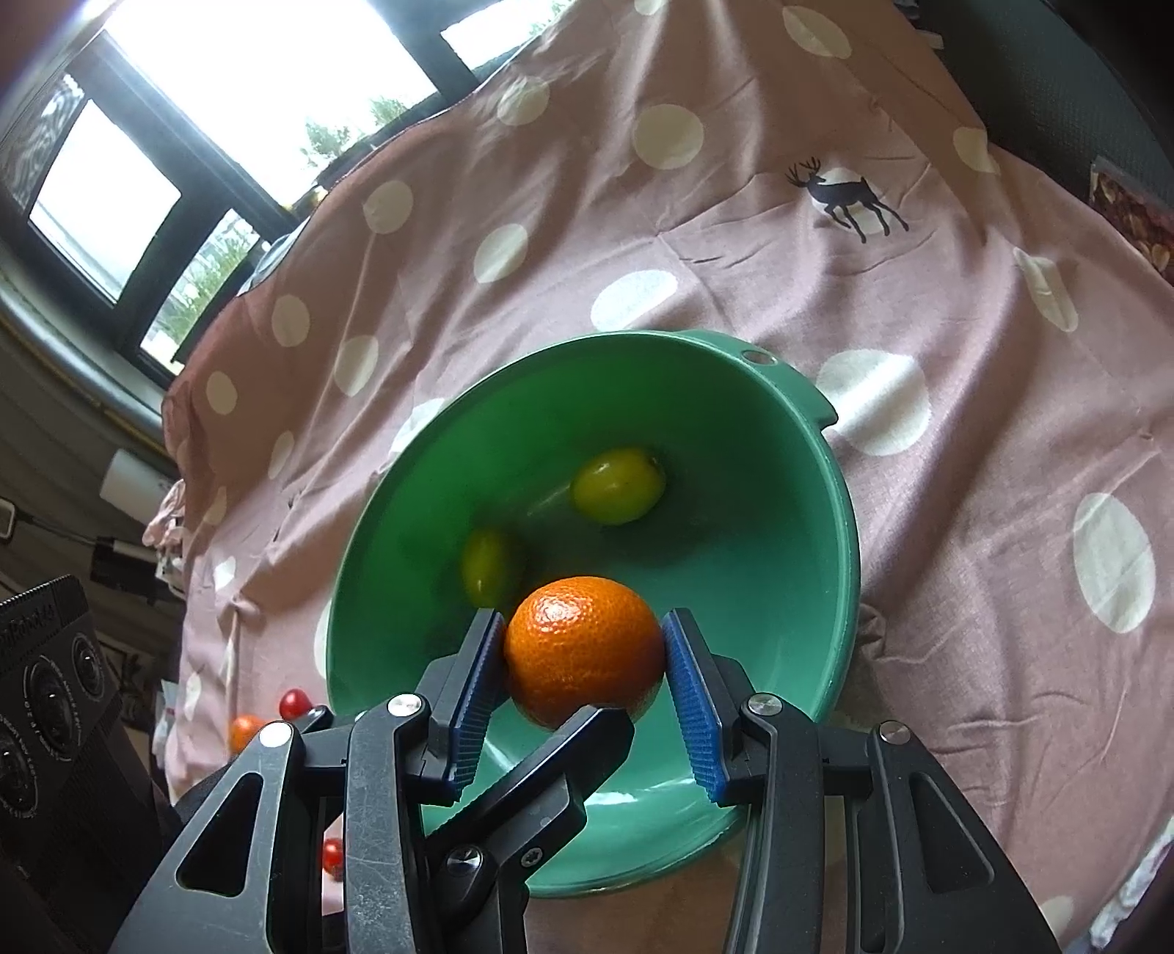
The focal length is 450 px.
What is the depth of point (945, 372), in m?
0.176
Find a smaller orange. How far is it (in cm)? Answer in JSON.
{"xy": [246, 723], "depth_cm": 26.8}
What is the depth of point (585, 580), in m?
0.115
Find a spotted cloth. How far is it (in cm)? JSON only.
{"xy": [789, 180], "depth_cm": 27.2}
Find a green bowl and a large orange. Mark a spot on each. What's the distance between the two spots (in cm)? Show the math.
Green bowl: at (748, 538), depth ≈ 17.9 cm
Large orange: at (585, 641), depth ≈ 9.9 cm
Offset across the image ≈ 7.0 cm
Depth offset = 17.9 - 9.9 = 8.0 cm
Straight-line distance = √(offset across the image² + depth offset²) = √(7.0² + 8.0²) = 10.6 cm
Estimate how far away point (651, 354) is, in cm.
16.8
